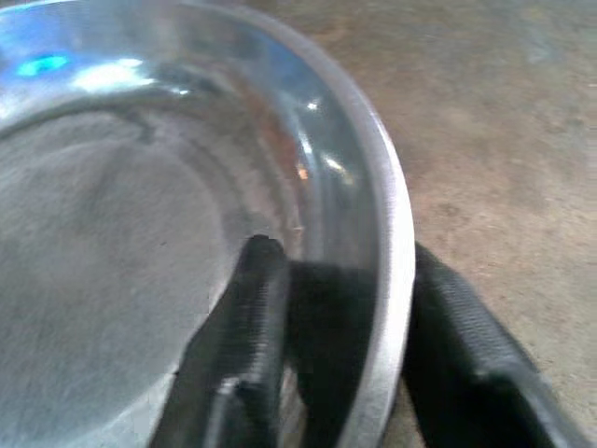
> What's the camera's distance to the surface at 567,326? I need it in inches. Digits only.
3.9
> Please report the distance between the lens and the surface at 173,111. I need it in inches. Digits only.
5.7
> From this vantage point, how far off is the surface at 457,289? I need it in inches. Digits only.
2.8
